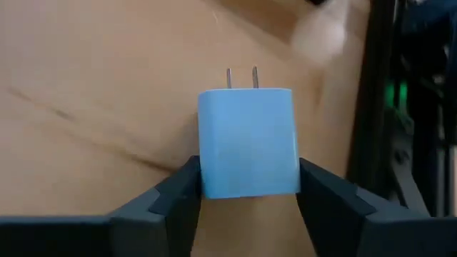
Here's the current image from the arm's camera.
Input: Teleop here, how wide is the pale blue block at (246,121) so I can set the jaws (cm)? Just the number.
Output: 3.7
Input: the depth at the pale blue block at (246,121) (cm)? Just the number.
Output: 8.7
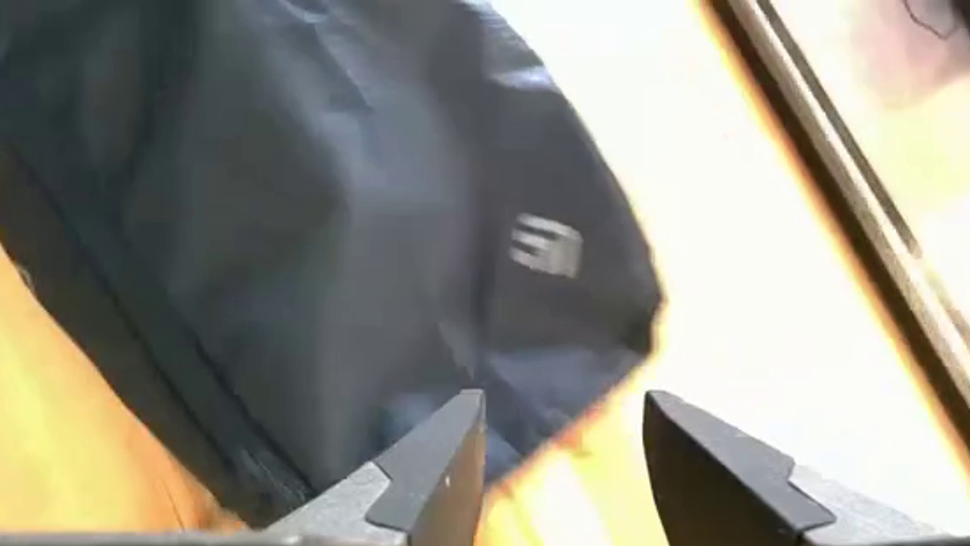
Input: Teleop here, how wide is the white logo at (544,249) so I can set the jaws (cm)? Just the number.
Output: 3.1
Input: the depth at the white logo at (544,249) (cm)? Just the number.
Output: 25.5
